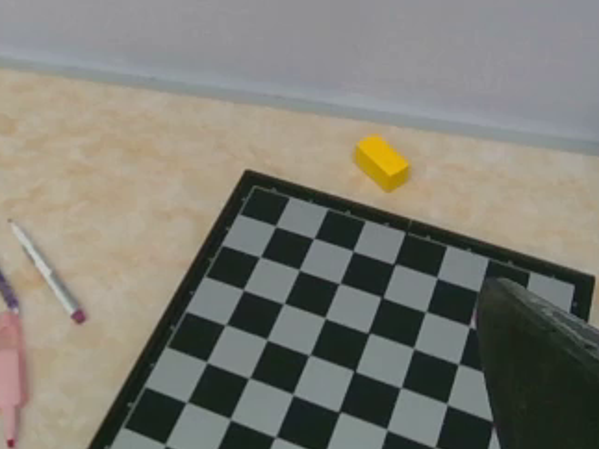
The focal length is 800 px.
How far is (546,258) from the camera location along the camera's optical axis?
0.719 m

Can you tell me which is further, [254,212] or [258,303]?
[254,212]

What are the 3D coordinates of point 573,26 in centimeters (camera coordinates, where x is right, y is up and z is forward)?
(24.4, 17.7, 71.9)

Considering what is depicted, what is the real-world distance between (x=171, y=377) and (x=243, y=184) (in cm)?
19.9

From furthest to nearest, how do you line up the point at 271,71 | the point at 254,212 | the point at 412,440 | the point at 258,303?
the point at 271,71
the point at 254,212
the point at 258,303
the point at 412,440

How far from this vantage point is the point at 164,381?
0.613 metres

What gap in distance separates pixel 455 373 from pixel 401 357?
0.137 feet

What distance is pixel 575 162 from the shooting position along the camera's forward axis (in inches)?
31.05

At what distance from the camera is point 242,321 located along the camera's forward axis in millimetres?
645

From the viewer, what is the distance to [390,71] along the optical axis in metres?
0.794

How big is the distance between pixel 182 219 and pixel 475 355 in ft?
0.922

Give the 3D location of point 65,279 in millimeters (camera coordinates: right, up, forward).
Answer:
(-203, -47, 688)

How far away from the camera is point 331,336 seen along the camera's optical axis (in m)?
0.639

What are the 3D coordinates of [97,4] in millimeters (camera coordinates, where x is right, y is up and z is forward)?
(-206, 223, 792)

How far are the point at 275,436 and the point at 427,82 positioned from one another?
1.272 feet

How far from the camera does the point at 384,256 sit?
0.687 m

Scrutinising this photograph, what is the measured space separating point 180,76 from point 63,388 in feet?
1.188

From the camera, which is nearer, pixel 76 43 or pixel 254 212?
pixel 254 212

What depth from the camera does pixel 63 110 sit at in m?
0.813

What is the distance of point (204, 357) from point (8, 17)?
0.449 m

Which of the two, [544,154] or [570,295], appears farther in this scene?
[544,154]

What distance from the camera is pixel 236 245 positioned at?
0.690 m

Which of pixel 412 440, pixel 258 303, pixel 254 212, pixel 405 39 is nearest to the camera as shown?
pixel 412 440
